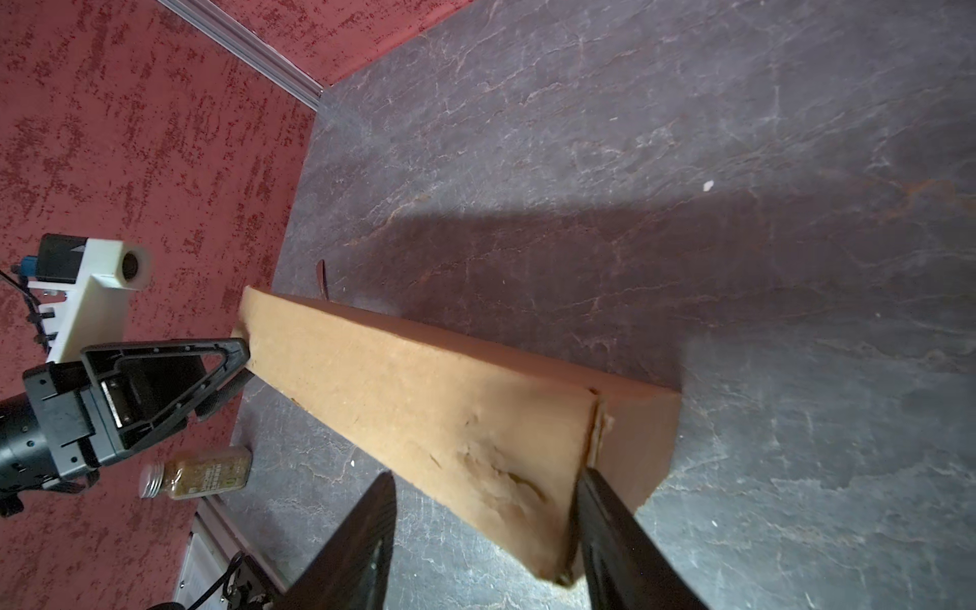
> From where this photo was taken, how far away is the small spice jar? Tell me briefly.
The depth at the small spice jar is 47.7 cm.
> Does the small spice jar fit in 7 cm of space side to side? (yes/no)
yes
